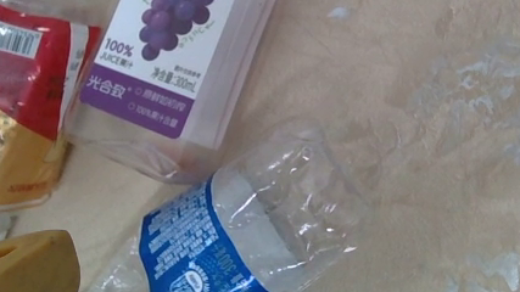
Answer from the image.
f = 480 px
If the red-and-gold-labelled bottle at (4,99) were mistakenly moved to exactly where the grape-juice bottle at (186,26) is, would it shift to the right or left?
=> right
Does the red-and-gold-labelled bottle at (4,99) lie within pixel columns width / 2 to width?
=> no
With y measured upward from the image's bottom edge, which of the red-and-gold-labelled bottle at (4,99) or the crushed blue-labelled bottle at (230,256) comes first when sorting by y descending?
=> the red-and-gold-labelled bottle
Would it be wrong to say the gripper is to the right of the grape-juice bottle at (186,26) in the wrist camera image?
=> no
